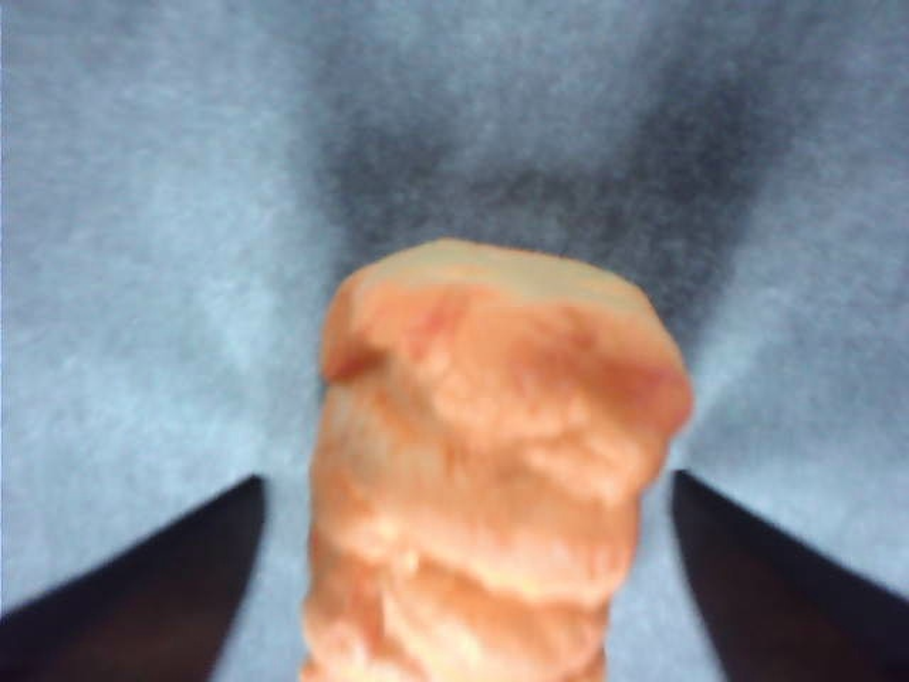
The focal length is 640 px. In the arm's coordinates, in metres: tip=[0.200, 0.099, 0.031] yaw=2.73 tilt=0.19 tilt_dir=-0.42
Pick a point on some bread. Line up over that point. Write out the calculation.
Bread: pixel (497, 471)
Spot straight below the gripper: (471, 492)
Gap right in the image ≈ 0.009 m
Gap up in the image ≈ 0.025 m
Image right, in the arm's axes = (cos(yaw), sin(yaw)) = (cos(2.73), sin(2.73)) = (-0.916, 0.400)
Image up, in the arm's axes = (-sin(yaw), cos(yaw)) = (-0.400, -0.916)
Move = gap right * image right + gap up * image up = 0.009 * (-0.916, 0.400) + 0.025 * (-0.400, -0.916) = (-0.018, -0.019) m
Goal = tip + move = (0.200, 0.099) + (-0.018, -0.019) = (0.182, 0.080) m
Length of the move = sqrt((-0.018)^2 + (-0.019)^2) = 0.026 m
Lined up before moving (within 0.02 m)? 0.026 >= 0.02, so no
